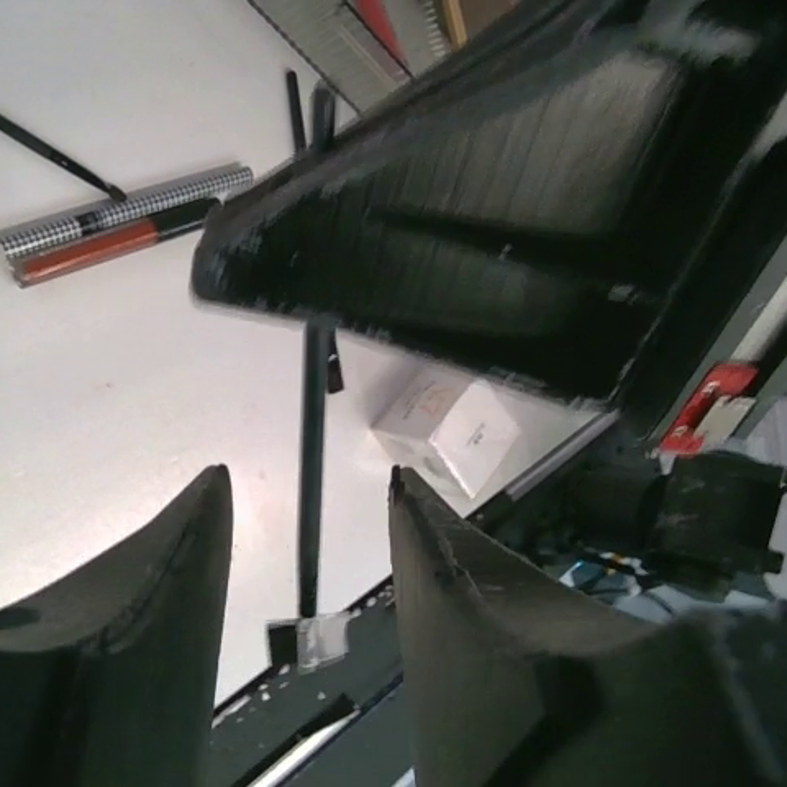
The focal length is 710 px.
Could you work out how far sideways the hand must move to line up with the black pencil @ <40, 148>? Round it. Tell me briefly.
0.12 m to the left, more or less.
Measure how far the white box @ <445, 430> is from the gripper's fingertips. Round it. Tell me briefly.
About 0.25 m.
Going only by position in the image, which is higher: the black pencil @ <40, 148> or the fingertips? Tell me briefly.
In the image, the black pencil @ <40, 148> appears higher than the fingertips.
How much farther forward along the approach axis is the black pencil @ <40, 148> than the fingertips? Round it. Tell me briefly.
Approx. 0.20 m.
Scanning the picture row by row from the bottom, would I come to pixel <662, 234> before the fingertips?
No.
